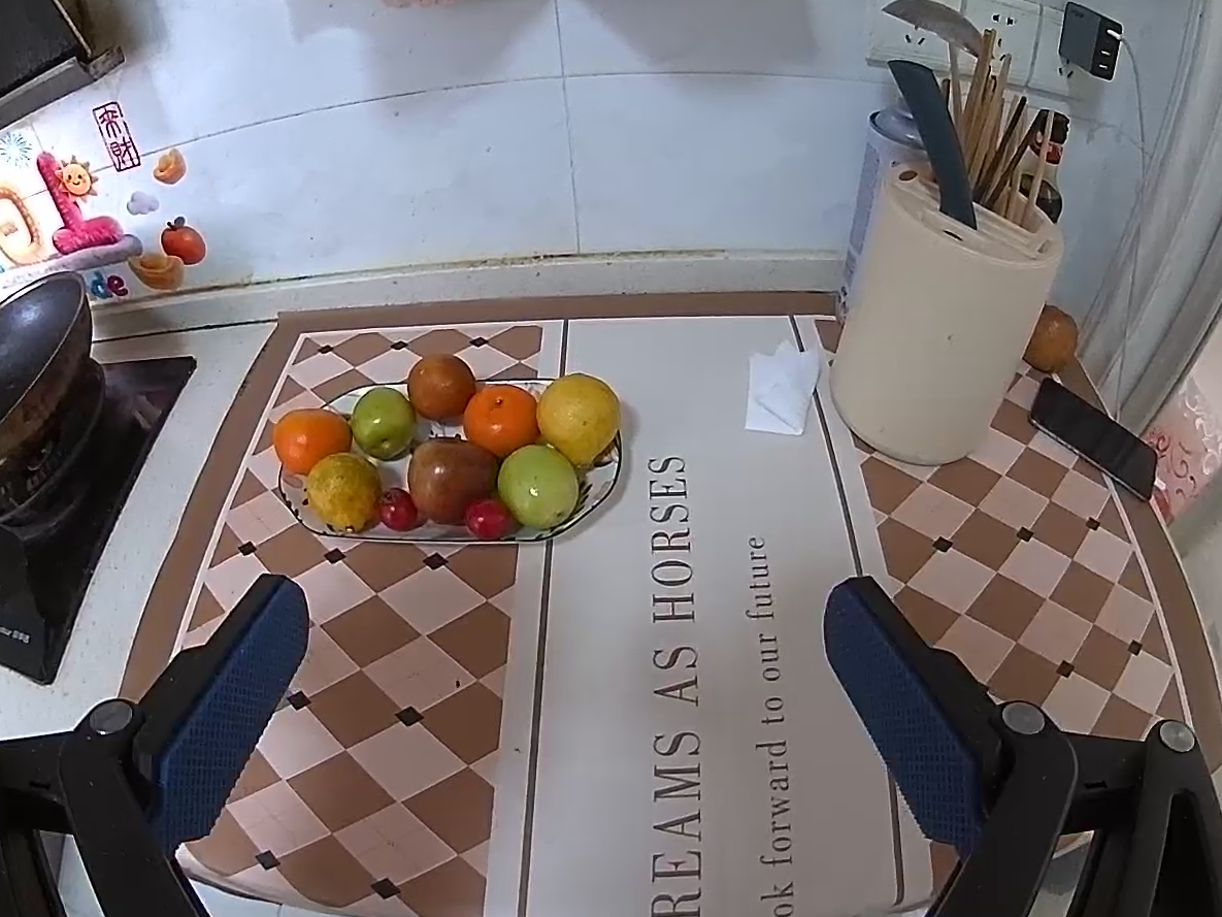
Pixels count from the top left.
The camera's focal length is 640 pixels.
Question: Which vertical line of a 3x3 composition grid lies closer to the cream utensil holder at pixel (943,301): right or left?
Answer: right

Question: Would the green apple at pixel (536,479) fit inside a box that only just holds the cream utensil holder at pixel (943,301)?
Answer: yes

Question: Suppose a toss meant for the green apple hit the phone instead. Did it go wide to the right or left of the target, as seen by the camera?
Answer: right

Question: If someone assumed the green apple was exactly as large as the cream utensil holder at pixel (943,301), would they underestimate or overestimate the size of the green apple?
Answer: overestimate

Question: Suppose the phone is dragged straight away from the green apple. Which way does it move in the camera's view, right or left?
Answer: right

